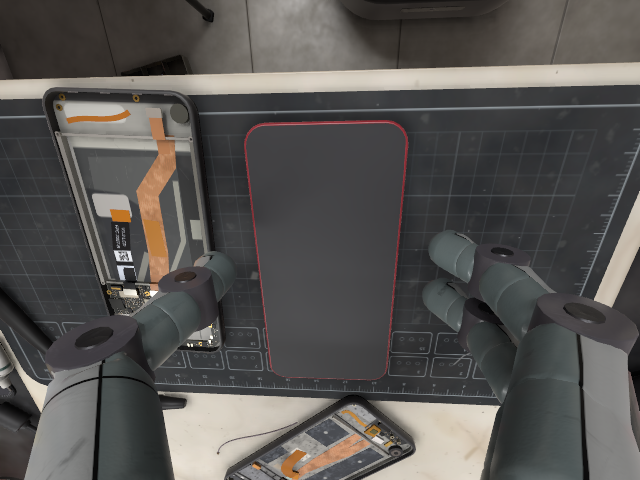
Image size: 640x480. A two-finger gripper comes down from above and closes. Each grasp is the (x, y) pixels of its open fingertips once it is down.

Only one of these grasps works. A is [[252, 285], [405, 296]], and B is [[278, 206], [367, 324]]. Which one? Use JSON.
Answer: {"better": "A", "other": "too_narrow"}

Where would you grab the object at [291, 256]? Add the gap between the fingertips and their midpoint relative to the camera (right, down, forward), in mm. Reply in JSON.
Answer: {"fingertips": [[249, 269], [407, 271]], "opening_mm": 90, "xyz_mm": [4, 17, 162]}

